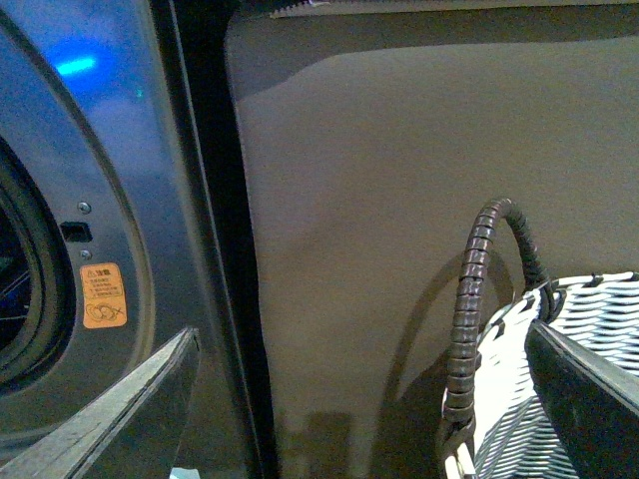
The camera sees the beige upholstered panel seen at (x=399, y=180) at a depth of 0.27 metres.
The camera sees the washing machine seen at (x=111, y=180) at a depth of 0.26 metres.
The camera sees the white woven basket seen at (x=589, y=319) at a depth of 0.31 metres.
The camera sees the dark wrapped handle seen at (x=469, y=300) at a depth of 0.18 metres.
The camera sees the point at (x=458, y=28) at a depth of 0.22 metres.
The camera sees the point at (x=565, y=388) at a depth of 0.08 metres.
